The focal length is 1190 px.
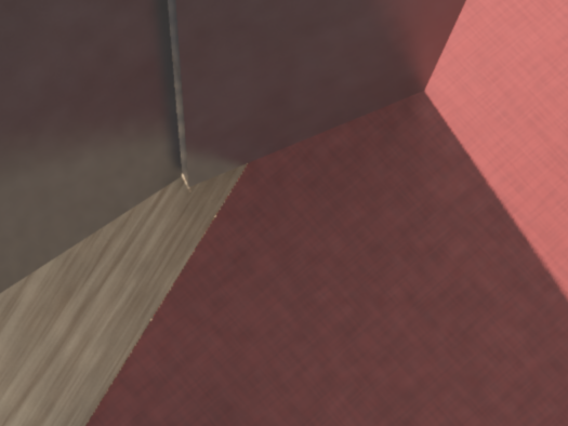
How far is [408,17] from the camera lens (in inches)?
18.63

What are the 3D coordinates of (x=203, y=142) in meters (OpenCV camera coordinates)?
(-0.034, -0.030, 0.506)

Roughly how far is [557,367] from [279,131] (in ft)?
0.55

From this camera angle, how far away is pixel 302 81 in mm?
489

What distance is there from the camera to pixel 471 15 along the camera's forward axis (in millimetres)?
596

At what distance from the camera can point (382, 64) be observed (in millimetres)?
513

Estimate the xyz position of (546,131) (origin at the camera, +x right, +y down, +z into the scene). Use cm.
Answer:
(12.7, -3.9, 58.2)

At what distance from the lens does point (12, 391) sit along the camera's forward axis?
53.1 cm

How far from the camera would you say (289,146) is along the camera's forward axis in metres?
0.57

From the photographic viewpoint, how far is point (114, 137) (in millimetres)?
460

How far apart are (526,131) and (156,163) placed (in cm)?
18.4

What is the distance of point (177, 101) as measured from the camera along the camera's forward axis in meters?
0.47

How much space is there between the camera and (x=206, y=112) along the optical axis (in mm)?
474

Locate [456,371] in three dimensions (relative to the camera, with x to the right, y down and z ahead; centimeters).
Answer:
(7.8, 7.2, 54.8)

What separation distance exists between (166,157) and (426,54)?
0.403 feet
